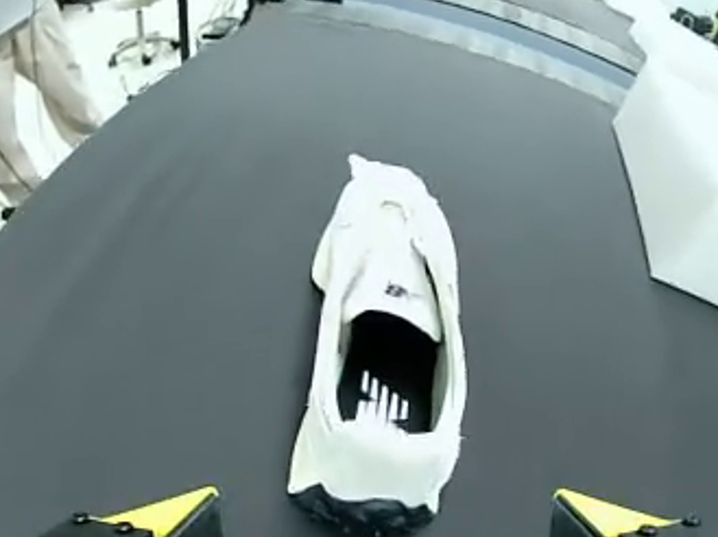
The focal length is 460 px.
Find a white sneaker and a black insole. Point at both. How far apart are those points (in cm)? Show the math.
White sneaker: pixel (407, 258), depth ~ 27.0 cm
Black insole: pixel (387, 350), depth ~ 29.3 cm
Gap in the image plane ~ 5.6 cm
Depth gap = 29.3 - 27.0 = 2.3 cm
Total distance = sqrt(gap in the image plane**2 + depth gap**2) = sqrt(5.6**2 + 2.3**2) = 6.1 cm
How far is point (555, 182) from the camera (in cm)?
50.9
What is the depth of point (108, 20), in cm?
239.6
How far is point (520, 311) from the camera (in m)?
0.383
